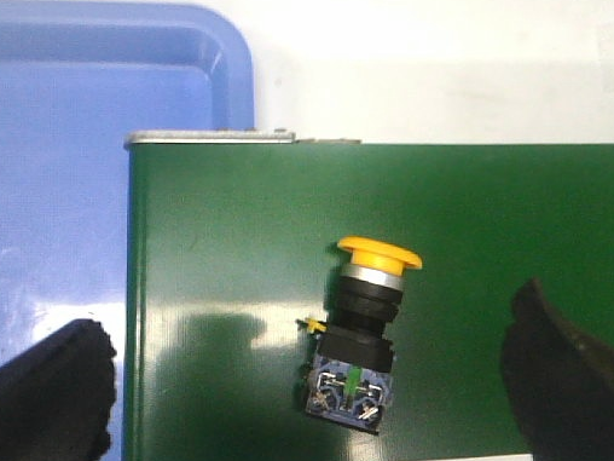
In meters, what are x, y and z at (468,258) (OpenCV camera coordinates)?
(0.075, 0.013, 0.278)

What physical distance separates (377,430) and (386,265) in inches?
2.68

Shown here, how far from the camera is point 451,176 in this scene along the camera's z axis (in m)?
0.282

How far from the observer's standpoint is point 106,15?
1.007 feet

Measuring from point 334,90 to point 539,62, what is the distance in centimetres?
13.1

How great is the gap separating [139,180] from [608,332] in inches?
8.93

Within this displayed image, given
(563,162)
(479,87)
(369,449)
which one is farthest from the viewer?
(479,87)

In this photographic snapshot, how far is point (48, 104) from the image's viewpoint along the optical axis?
32.8 cm

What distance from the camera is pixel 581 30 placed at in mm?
376

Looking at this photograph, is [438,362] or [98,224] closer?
[438,362]

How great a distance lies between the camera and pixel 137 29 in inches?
12.19

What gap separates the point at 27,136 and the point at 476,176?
0.779 feet

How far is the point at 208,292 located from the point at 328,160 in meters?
0.081

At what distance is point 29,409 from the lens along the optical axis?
8.5 cm

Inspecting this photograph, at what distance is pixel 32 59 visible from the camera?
1.070 ft

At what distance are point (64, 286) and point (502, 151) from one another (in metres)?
0.235

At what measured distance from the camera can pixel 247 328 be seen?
263 millimetres

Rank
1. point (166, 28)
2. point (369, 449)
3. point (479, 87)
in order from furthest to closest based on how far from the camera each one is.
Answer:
point (479, 87) → point (166, 28) → point (369, 449)

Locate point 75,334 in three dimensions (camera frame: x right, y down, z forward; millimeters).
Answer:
(-40, 18, 104)

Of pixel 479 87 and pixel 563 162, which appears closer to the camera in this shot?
pixel 563 162

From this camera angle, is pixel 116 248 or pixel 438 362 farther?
pixel 116 248

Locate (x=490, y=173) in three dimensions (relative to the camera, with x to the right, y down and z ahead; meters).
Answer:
(0.088, -0.027, 0.285)

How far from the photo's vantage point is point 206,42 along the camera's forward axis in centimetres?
31.6
